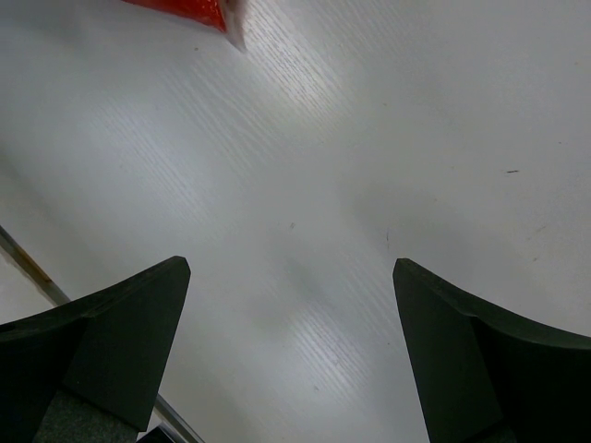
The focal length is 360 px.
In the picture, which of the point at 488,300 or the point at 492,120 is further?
the point at 488,300

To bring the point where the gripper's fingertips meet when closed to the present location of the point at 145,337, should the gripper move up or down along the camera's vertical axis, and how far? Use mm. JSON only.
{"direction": "down", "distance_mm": 18}

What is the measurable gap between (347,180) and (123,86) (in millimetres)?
181

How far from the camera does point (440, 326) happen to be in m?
0.099

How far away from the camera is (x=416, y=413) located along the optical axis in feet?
0.964

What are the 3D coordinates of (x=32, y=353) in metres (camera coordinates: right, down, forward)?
(-0.050, 0.025, 0.066)

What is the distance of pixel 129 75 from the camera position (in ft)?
0.869

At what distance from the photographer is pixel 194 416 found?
0.322m

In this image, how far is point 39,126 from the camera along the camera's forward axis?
0.282 m

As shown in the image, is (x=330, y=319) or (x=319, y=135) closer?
(x=319, y=135)

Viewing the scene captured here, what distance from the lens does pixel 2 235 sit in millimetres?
306

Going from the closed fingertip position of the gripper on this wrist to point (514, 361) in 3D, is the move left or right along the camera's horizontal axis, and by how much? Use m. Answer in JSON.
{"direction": "right", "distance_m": 0.044}

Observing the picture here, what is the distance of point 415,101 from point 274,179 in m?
0.112

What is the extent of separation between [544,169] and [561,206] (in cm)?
2.9

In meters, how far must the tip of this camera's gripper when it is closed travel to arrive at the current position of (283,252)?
0.130

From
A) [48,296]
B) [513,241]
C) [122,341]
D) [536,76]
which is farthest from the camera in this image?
[48,296]

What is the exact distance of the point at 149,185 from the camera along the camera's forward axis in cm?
28.1

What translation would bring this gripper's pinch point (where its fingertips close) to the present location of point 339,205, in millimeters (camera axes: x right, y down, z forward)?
(32, -29, 117)

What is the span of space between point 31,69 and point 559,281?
1.385 feet

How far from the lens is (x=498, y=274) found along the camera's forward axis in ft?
0.861

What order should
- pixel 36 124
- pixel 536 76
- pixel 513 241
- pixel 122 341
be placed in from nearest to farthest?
pixel 122 341
pixel 536 76
pixel 513 241
pixel 36 124

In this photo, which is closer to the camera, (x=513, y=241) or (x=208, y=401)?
(x=513, y=241)

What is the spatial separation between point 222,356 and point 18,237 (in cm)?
20.0

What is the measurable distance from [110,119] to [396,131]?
0.213 meters

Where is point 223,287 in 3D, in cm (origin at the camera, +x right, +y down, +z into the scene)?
(-6.5, 5.5, 29.1)

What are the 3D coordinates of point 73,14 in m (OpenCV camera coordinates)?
(-0.168, -0.149, 0.261)

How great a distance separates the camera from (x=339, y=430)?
306mm
